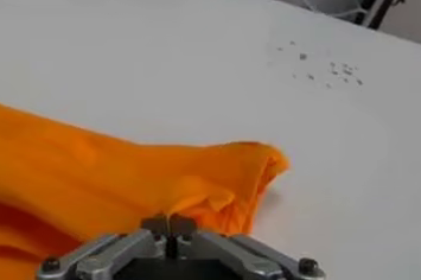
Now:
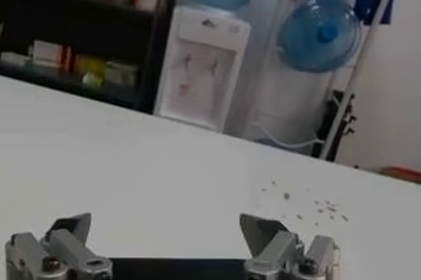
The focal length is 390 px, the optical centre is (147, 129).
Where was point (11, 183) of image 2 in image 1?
[20, 31]
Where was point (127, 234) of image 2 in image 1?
[132, 83]
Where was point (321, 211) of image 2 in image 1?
[336, 73]
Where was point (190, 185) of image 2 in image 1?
[202, 41]
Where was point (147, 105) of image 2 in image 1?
out of view
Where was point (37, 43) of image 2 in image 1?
out of view
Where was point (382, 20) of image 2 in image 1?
out of view
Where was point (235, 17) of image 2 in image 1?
out of view
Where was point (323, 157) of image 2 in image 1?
[362, 28]
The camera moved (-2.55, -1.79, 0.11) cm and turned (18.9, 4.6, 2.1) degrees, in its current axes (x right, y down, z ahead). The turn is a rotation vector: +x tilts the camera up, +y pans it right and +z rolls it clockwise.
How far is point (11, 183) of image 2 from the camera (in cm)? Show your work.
Same point in image 1: (20, 31)
Lens distortion: small
Without the rotation = (20, 31) rotated by (-18.9, -4.6, -2.1) degrees = (-13, 166)
Disparity in x = -13 - 11 = -24 px
Pixels from centre = -13 - 147 = -160 px
Depth = (focal length × move right - pixels from centre × move ahead) / disparity = (390 × (-2.55) - (-160) × 0.11) / (-24) = (-994.5 - (-17.6)) / (-24) = -976.9 / (-24) = 40.7 cm
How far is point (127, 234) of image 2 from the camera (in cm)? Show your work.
Same point in image 1: (132, 83)
Lens distortion: small
Without the rotation = (132, 83) rotated by (-18.9, -4.6, -2.1) degrees = (100, 214)
Disparity in x = 100 - 127 = -27 px
Pixels from centre = 100 - 147 = -47 px
Depth = (focal length × move right - pixels from centre × move ahead) / disparity = (390 × (-2.55) - (-47) × 0.11) / (-27) = (-994.5 - (-5.17)) / (-27) = -989.33 / (-27) = 36.6 cm
